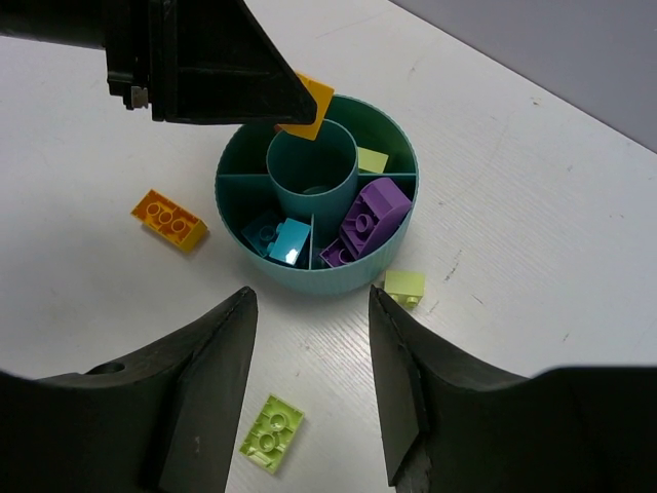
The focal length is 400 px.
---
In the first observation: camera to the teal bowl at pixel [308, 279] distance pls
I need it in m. approx. 0.288 m
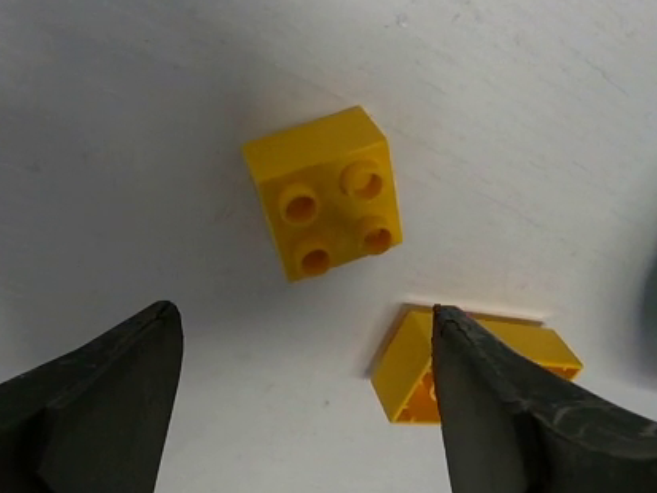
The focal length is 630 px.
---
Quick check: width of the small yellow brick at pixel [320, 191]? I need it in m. approx. 0.031 m
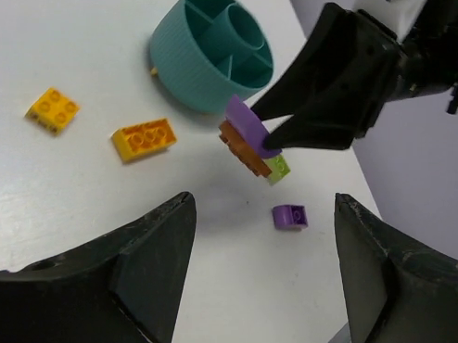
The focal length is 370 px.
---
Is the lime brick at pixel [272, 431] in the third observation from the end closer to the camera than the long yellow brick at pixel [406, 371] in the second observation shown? nope
